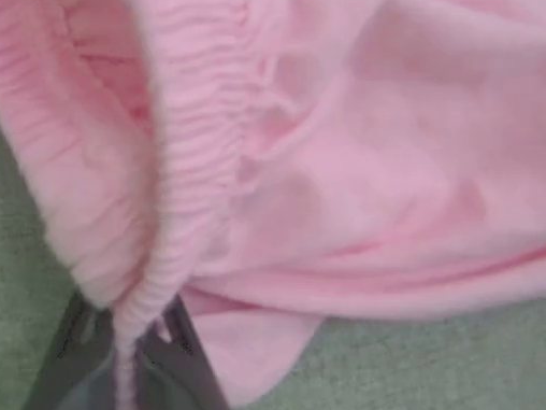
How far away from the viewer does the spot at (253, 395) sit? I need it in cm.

The spot at (253, 395) sits about 11.6 centimeters away.

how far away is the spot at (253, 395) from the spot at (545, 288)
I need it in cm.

It's about 8.8 centimeters.

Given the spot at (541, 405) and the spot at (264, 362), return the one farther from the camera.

the spot at (541, 405)

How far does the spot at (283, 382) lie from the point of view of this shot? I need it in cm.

12.3 centimeters or so.

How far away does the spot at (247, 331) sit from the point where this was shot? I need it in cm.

I'd estimate 11.6 centimeters.

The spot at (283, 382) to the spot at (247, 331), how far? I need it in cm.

approx 1.7 centimeters

